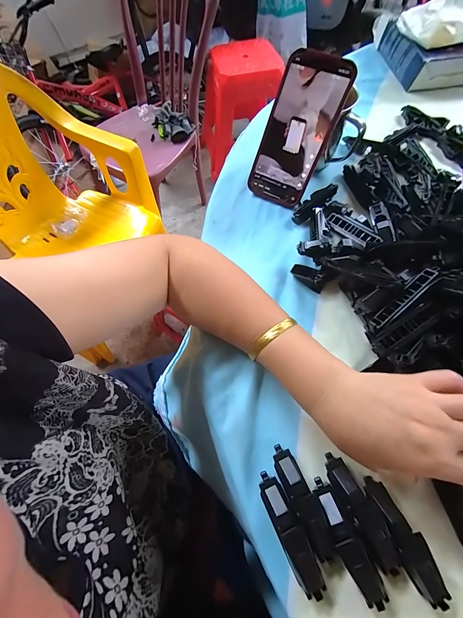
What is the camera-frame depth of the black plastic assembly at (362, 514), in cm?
22.6
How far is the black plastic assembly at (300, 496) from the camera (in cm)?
23.1
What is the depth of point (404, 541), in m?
0.206
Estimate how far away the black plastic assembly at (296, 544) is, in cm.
22.3
